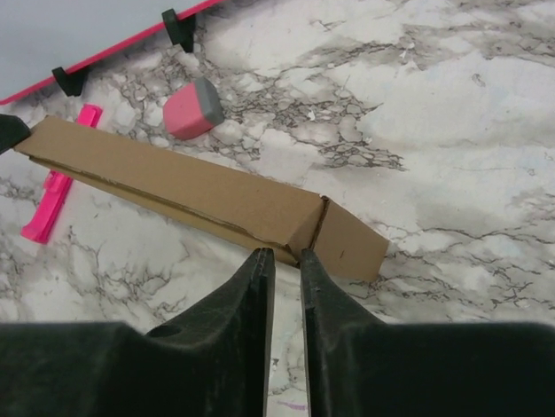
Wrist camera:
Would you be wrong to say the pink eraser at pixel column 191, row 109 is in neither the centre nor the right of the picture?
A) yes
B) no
B)

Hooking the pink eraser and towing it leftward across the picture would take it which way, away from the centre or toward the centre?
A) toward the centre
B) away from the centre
B)

